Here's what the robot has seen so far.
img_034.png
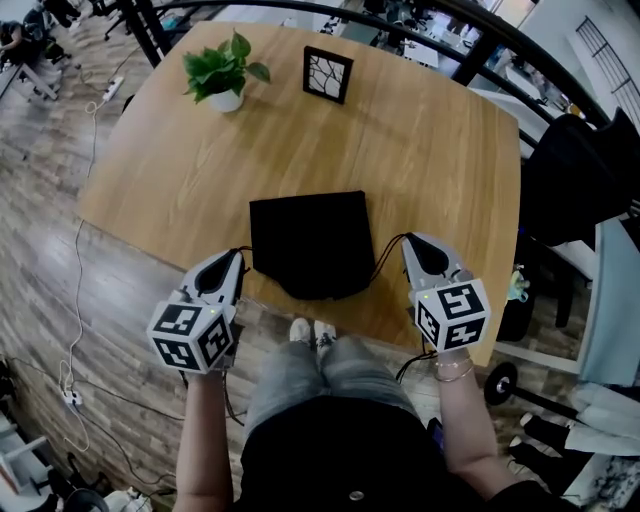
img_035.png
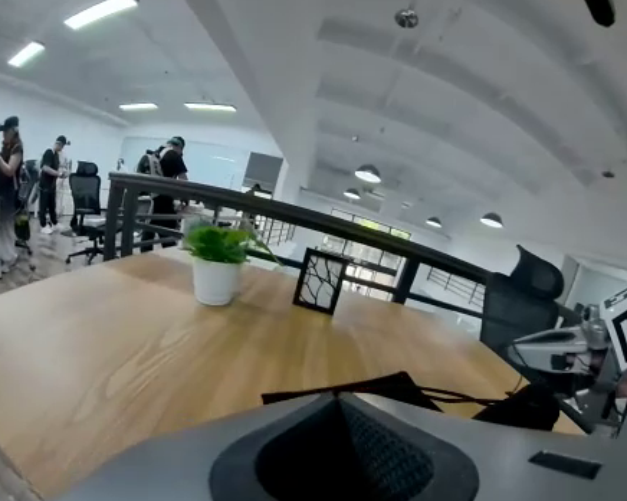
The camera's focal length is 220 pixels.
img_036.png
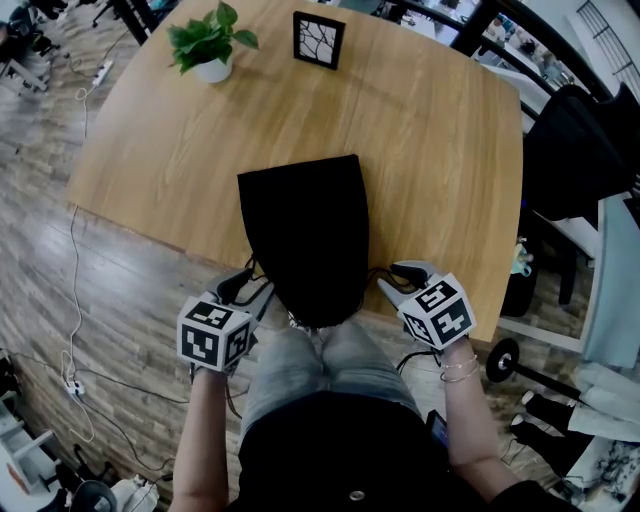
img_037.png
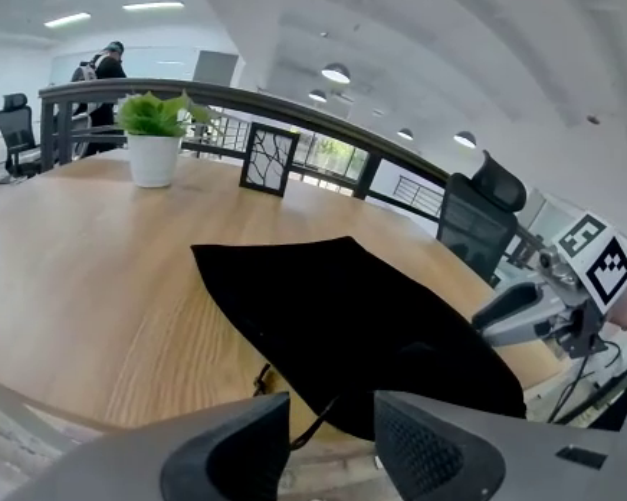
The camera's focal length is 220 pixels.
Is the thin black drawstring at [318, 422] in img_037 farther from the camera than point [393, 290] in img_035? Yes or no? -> No
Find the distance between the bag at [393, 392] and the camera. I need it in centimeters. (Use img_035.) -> 26.3 cm
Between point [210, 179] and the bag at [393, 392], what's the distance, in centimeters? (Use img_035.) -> 584.0 cm
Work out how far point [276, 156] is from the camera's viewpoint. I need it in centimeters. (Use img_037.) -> 50.3 cm
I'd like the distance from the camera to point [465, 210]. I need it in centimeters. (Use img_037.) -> 75.9 cm
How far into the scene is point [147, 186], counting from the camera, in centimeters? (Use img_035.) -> 92.0 cm
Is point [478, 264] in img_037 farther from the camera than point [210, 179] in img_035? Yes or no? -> No
